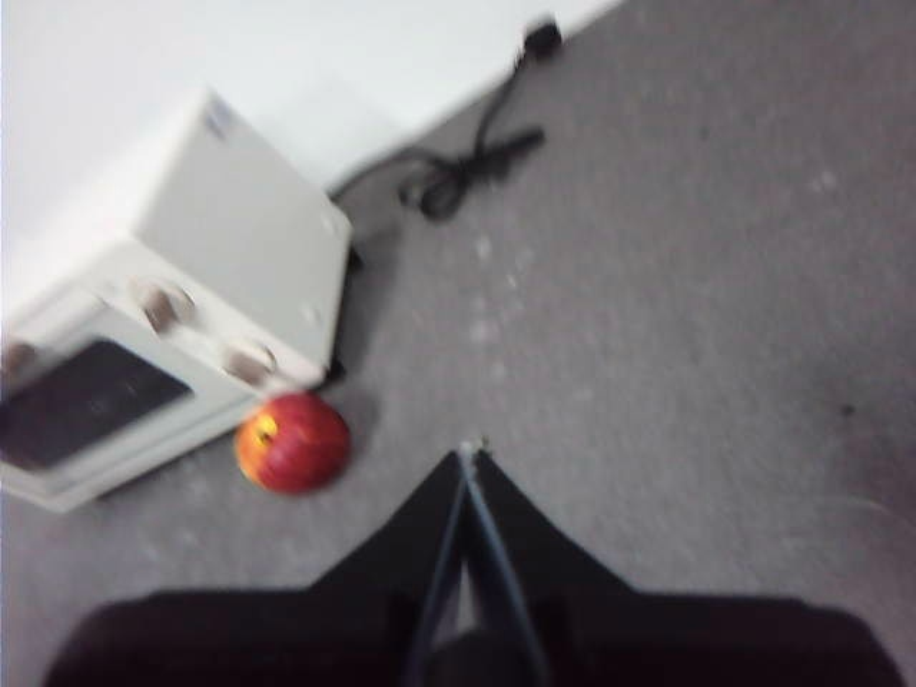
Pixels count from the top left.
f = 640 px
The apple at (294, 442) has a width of 3 inches.
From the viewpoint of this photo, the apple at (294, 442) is 17 inches away.
